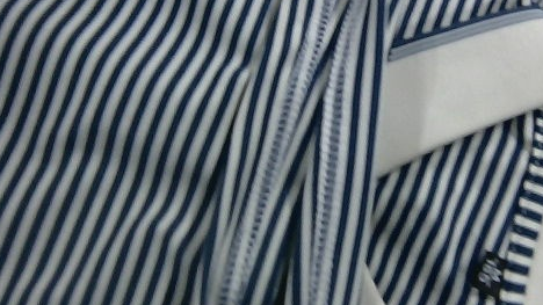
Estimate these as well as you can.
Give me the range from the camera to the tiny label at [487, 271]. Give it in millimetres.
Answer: It's about 194 millimetres away.
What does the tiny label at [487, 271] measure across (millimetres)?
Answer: Looks like 11 millimetres.
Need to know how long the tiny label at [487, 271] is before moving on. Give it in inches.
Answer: About 0.6 inches, I think.
